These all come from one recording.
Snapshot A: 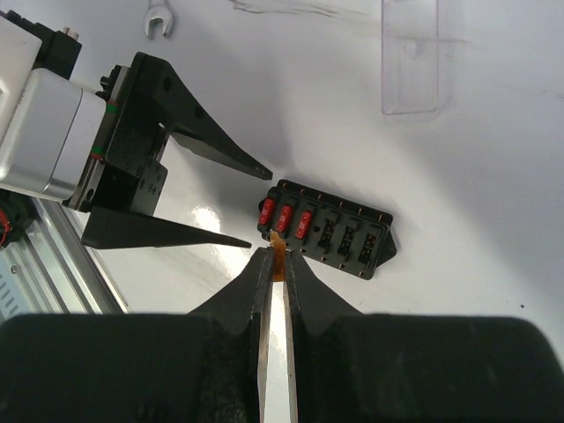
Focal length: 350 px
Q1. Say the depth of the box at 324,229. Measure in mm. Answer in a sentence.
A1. Seen from the camera, the box at 324,229 lies at a depth of 253 mm.

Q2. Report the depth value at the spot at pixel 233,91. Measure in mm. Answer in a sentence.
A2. The distance from the camera to the spot at pixel 233,91 is 307 mm.

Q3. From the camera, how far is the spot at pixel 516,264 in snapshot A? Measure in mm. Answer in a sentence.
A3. Relative to the camera, the spot at pixel 516,264 in snapshot A sits at a depth of 232 mm.

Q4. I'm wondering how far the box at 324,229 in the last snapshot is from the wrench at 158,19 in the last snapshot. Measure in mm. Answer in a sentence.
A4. Measured point to point, the wrench at 158,19 in the last snapshot and the box at 324,229 in the last snapshot are 266 mm apart.

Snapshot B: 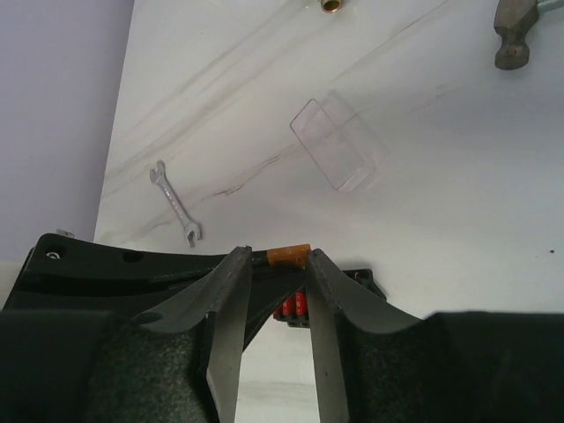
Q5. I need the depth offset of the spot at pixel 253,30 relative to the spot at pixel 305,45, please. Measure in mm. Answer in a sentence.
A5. The distance from the camera to the spot at pixel 253,30 exceeds that to the spot at pixel 305,45 by 58 mm.

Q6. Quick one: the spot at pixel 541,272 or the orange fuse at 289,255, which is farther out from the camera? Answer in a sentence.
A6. Of the orange fuse at 289,255 and the spot at pixel 541,272, the one sitting further away is the spot at pixel 541,272.

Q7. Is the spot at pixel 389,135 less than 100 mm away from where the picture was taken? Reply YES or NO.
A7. NO.

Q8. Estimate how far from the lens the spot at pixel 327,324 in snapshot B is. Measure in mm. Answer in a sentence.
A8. The spot at pixel 327,324 in snapshot B appears at a camera distance of 90 mm.

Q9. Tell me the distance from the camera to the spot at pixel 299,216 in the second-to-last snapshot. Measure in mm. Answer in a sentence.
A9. Looking through the camera, the spot at pixel 299,216 in the second-to-last snapshot is about 259 mm away.

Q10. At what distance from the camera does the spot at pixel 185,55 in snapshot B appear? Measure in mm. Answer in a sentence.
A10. In camera coordinates, the spot at pixel 185,55 in snapshot B has a depth of 533 mm.

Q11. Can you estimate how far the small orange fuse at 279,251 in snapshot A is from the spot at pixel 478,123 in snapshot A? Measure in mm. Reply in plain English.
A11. Straight-line distance, the spot at pixel 478,123 in snapshot A to the small orange fuse at 279,251 in snapshot A: 187 mm.

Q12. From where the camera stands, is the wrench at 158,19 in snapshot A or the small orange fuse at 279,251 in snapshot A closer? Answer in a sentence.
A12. Weighing the wrench at 158,19 in snapshot A against the small orange fuse at 279,251 in snapshot A for camera distance, the nearer is the small orange fuse.

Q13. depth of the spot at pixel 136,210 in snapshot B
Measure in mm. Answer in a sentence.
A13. Relative to the camera, the spot at pixel 136,210 in snapshot B sits at a depth of 598 mm.

